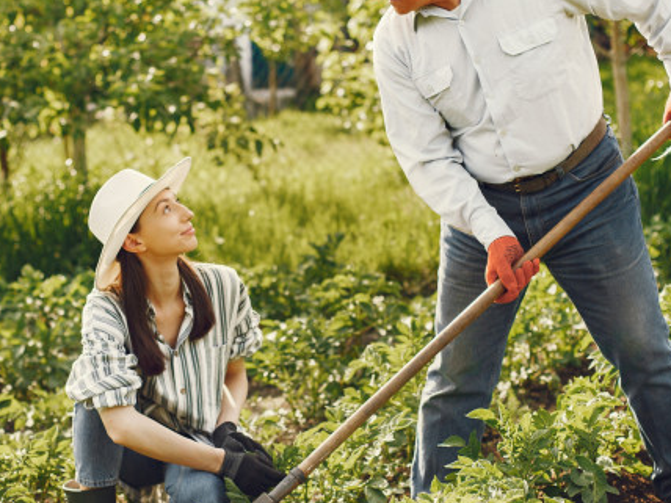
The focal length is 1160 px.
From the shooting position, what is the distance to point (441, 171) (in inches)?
122

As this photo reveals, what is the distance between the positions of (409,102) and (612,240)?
645 millimetres

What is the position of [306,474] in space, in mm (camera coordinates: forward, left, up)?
(3280, 83, -630)

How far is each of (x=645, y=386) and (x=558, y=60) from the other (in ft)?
2.98

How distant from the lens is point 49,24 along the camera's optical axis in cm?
687

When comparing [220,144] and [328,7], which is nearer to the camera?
[220,144]

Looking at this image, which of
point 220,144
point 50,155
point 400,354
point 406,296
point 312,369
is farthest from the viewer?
point 50,155

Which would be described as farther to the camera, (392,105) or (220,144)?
(220,144)

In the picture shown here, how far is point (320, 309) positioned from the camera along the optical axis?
5480mm

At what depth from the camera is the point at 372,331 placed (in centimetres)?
556

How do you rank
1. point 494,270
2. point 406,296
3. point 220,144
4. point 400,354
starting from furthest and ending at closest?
point 220,144
point 406,296
point 400,354
point 494,270

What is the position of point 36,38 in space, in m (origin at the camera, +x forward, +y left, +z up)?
(6.50, 1.70, 1.21)

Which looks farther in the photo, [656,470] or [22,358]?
[22,358]

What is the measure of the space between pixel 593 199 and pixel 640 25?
0.48m

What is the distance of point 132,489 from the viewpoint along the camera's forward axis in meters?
3.53

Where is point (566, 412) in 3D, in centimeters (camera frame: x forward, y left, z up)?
(341, -67, -47)

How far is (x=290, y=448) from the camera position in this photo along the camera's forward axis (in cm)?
340

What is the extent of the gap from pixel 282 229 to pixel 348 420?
145 inches

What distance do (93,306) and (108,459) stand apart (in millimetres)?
454

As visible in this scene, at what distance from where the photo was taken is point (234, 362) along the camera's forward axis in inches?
145

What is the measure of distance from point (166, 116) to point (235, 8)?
100 cm

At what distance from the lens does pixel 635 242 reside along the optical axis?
3.12 metres

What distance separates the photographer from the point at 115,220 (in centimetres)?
330
